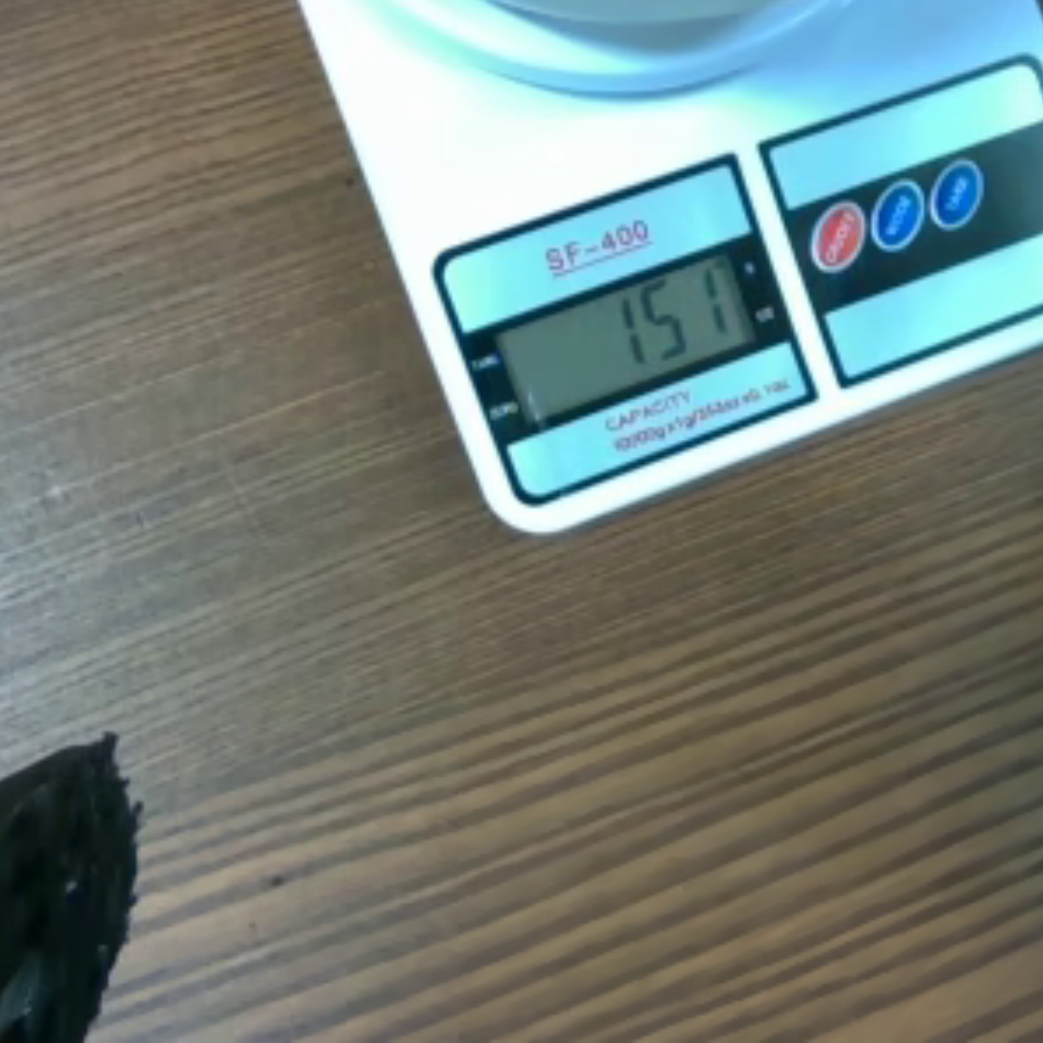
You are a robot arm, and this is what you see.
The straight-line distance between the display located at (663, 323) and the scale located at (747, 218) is 29 mm.
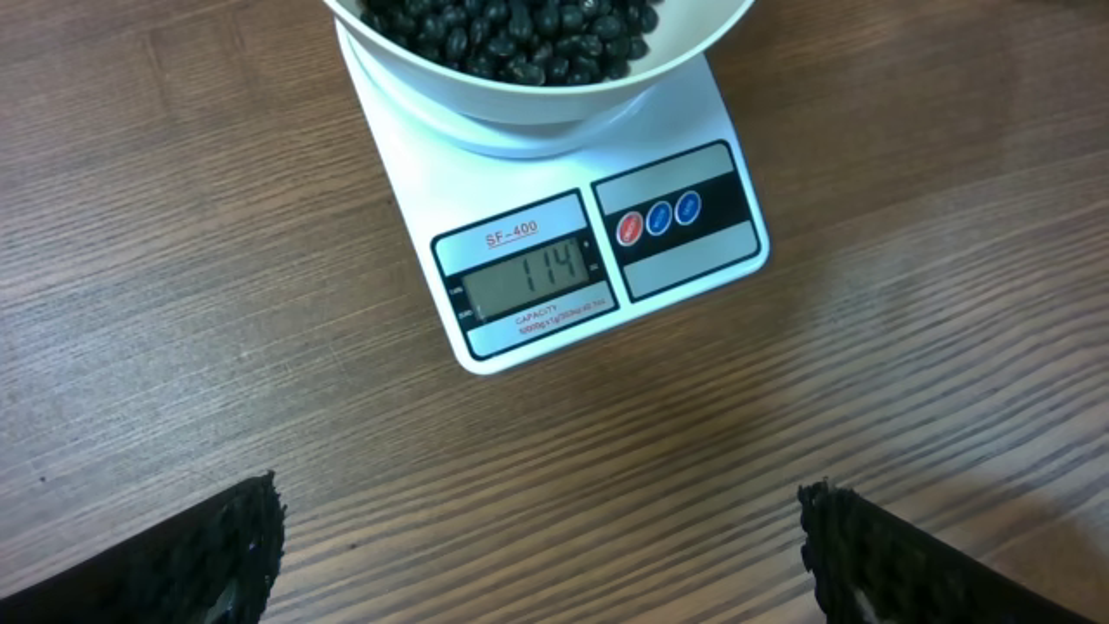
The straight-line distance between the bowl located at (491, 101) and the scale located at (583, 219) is 82 mm.
